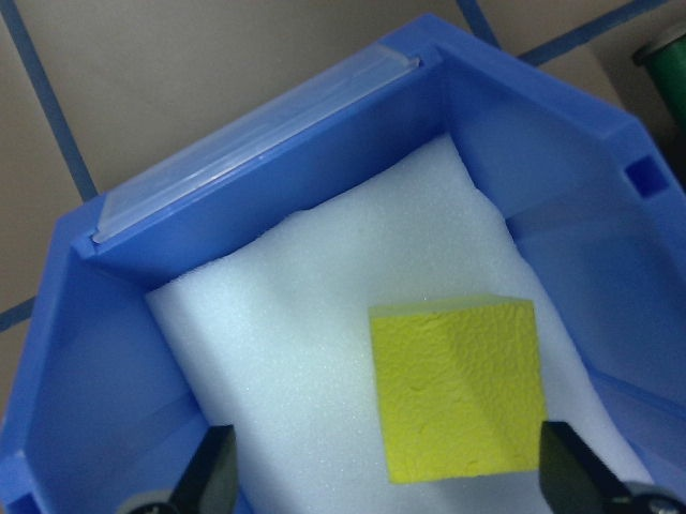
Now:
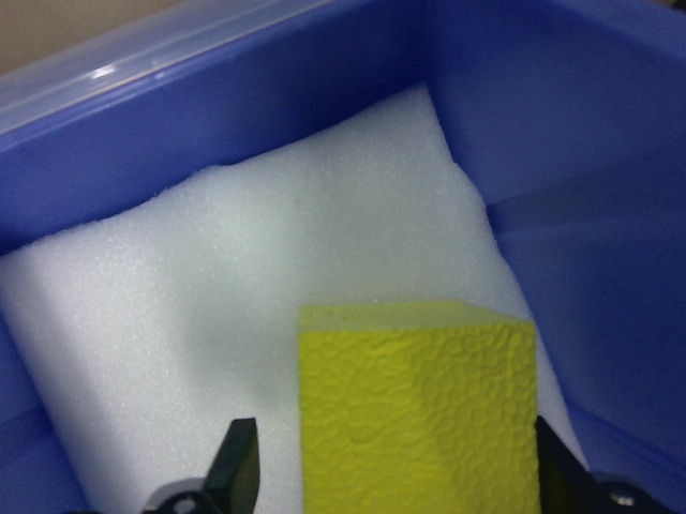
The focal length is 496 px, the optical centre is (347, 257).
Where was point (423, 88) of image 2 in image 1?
[448, 137]
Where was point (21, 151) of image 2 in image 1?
[176, 215]
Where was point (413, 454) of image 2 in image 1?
[454, 396]
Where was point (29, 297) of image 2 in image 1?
[178, 315]
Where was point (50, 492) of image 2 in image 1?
hidden
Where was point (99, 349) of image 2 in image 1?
[228, 349]
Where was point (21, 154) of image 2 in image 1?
[176, 217]
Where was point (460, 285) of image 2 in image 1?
[489, 282]
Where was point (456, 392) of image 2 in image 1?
[480, 352]
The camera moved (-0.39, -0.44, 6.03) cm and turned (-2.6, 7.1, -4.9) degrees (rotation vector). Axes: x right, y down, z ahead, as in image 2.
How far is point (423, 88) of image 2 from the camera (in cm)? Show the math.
Same point in image 1: (448, 137)
Lens distortion: small
With the camera's turn undone = (448, 137) rotated by (2.6, -7.1, 4.9) degrees = (397, 122)
Shift in y = 122 - 88 = 34 px
Pixels from centre = 122 - 257 = -135 px
Depth = (focal length * move down - pixels from centre * move ahead) / shift = (496 * (-0.44) - (-135) * 6.03) / 34 = (-218.24 - (-814.05)) / 34 = 595.81 / 34 = 17.5 cm
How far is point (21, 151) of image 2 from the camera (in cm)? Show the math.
Same point in image 1: (176, 215)
Lens distortion: small
With the camera's turn undone = (176, 215) rotated by (2.6, -7.1, 4.9) degrees = (108, 171)
Shift in x = 108 - 21 = 87 px
Pixels from centre = 108 - 347 = -239 px
Depth = (focal length * move right - pixels from centre * move ahead) / shift = (496 * (-0.39) - (-239) * 6.03) / 87 = (-193.44 - (-1441.17)) / 87 = 1247.73 / 87 = 14.3 cm
